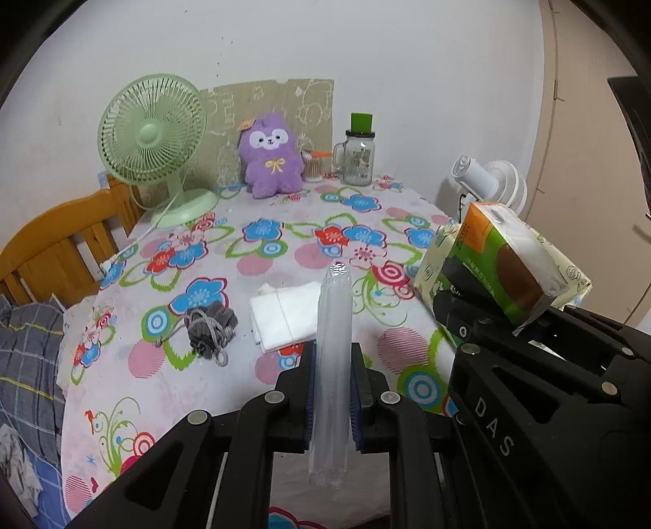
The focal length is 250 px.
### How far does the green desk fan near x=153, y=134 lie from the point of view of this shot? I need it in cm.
about 29 centimeters

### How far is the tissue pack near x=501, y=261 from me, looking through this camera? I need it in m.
about 0.08 meters

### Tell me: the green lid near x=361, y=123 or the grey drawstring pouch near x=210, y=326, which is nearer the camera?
the grey drawstring pouch

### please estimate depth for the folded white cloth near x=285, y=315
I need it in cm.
about 25 centimeters

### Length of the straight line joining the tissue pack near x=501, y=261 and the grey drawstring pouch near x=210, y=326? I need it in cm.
about 23 centimeters

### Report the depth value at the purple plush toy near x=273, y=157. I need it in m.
about 0.50 meters

